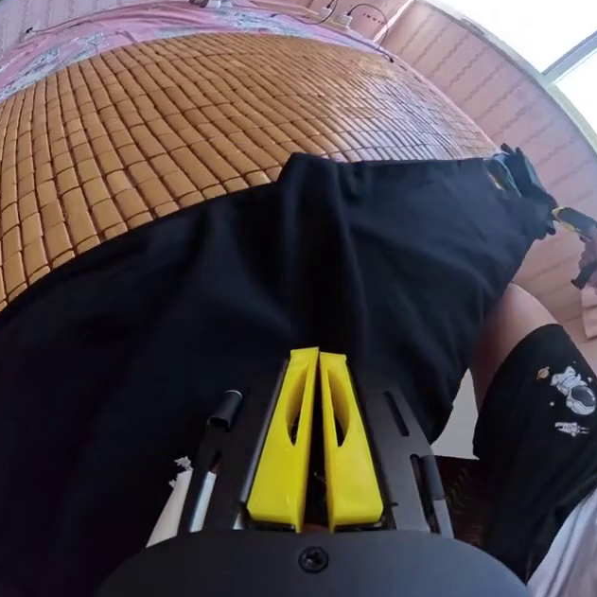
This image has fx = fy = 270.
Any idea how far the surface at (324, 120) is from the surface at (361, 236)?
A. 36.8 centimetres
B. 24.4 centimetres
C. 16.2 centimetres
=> B
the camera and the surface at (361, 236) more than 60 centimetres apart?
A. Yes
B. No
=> B
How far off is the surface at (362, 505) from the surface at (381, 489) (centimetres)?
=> 0.8 centimetres
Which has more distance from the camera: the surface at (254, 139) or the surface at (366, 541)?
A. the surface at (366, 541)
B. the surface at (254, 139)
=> B
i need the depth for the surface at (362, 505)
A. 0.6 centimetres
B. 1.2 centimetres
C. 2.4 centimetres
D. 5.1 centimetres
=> D
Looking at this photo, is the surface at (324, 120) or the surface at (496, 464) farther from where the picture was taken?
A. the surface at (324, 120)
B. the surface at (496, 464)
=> A
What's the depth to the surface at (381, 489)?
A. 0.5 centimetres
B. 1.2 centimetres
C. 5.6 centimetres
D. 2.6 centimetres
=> C
